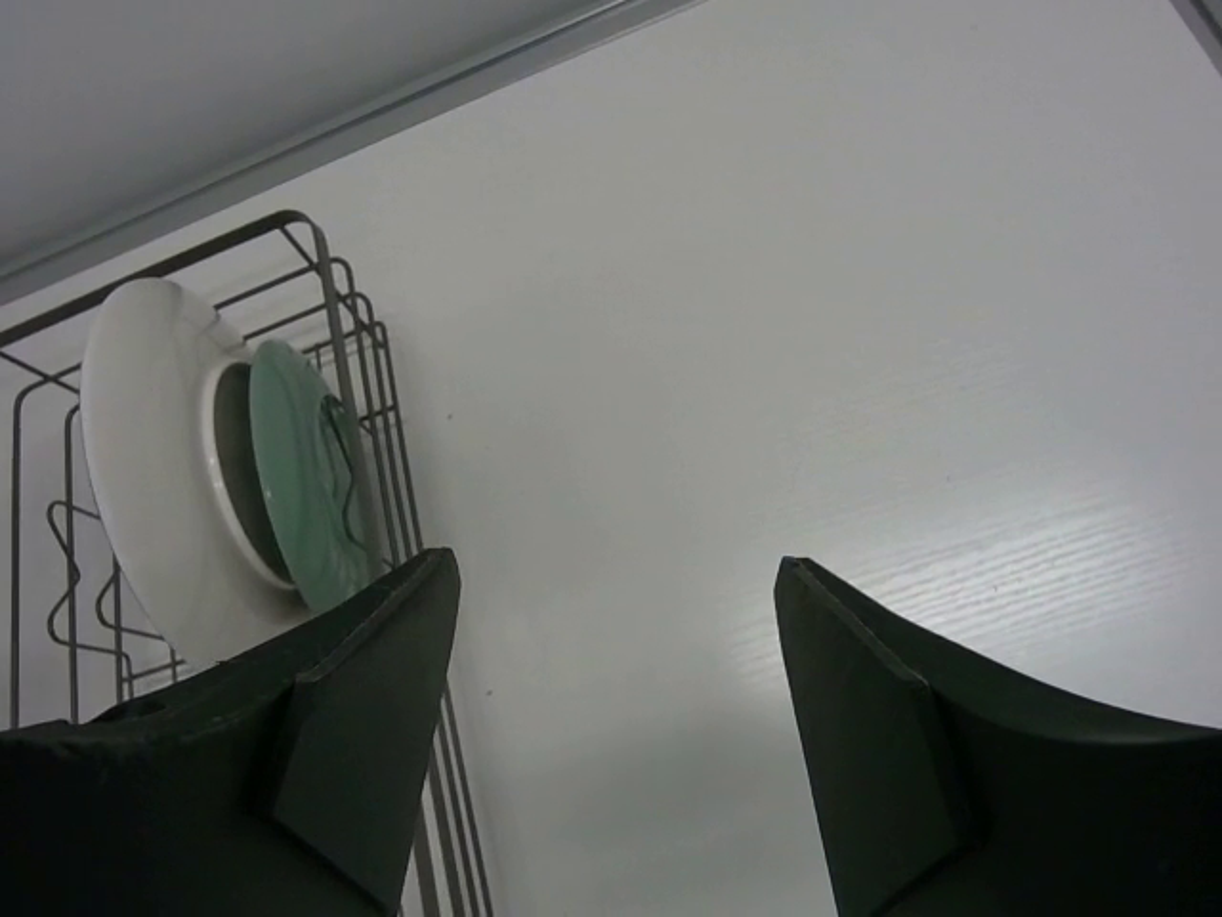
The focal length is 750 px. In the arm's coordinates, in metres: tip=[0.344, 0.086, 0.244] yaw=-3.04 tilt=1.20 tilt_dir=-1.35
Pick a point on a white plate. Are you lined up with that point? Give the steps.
White plate: pixel (163, 453)
Going straight down, the gripper lands at: (761, 663)
Error right in the picture ~ -0.210 m
Error up in the picture ~ 0.074 m
Picture right, in the arm's axes = (cos(yaw), sin(yaw)) = (cos(-3.04), sin(-3.04)) = (-0.995, -0.101)
Picture up, in the arm's axes = (-sin(yaw), cos(yaw)) = (0.101, -0.995)
Move = error right * picture right + error up * picture up = -0.210 * (-0.995, -0.101) + 0.074 * (0.101, -0.995) = (0.216, -0.052) m
Target = tip + move = (0.344, 0.086) + (0.216, -0.052) = (0.560, 0.034) m
Distance to move = sqrt(0.216**2 + (-0.052)**2) = 0.222 m
Lined up (within 0.02 m)? 0.222 >= 0.02, so no
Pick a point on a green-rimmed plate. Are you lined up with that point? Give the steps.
Green-rimmed plate: pixel (302, 459)
Going straight down, the gripper lands at: (761, 663)
Error right in the picture ~ -0.188 m
Error up in the picture ~ 0.088 m
Picture right, in the arm's axes = (cos(yaw), sin(yaw)) = (cos(-3.04), sin(-3.04)) = (-0.995, -0.101)
Picture up, in the arm's axes = (-sin(yaw), cos(yaw)) = (0.101, -0.995)
Move = error right * picture right + error up * picture up = -0.188 * (-0.995, -0.101) + 0.088 * (0.101, -0.995) = (0.196, -0.069) m
Target = tip + move = (0.344, 0.086) + (0.196, -0.069) = (0.540, 0.017) m
Distance to move = sqrt(0.196**2 + (-0.069)**2) = 0.208 m
Lined up (within 0.02 m)? 0.208 >= 0.02, so no
